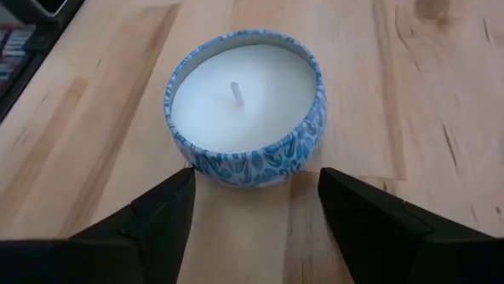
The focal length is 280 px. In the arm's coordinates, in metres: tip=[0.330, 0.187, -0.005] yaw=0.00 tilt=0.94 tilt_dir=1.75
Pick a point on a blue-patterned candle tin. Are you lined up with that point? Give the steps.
Blue-patterned candle tin: at (247, 109)
Where the gripper would land, going straight down: (263, 177)
Gap right in the picture: about -0.002 m
Gap up in the picture: about 0.021 m
Picture right, in the arm's axes = (cos(yaw), sin(yaw)) = (cos(0.00), sin(0.00)) = (1.000, 0.000)
Picture up, in the arm's axes = (-sin(yaw), cos(yaw)) = (0.000, 1.000)
Move = gap right * picture right + gap up * picture up = -0.002 * (1.000, 0.000) + 0.021 * (0.000, 1.000) = (-0.002, 0.021) m
New position = tip + move = (0.330, 0.187) + (-0.002, 0.021) = (0.328, 0.208) m
Length of the move = sqrt((-0.002)^2 + 0.021^2) = 0.021 m
Lined up (within 0.02 m)? 0.021 >= 0.02, so no
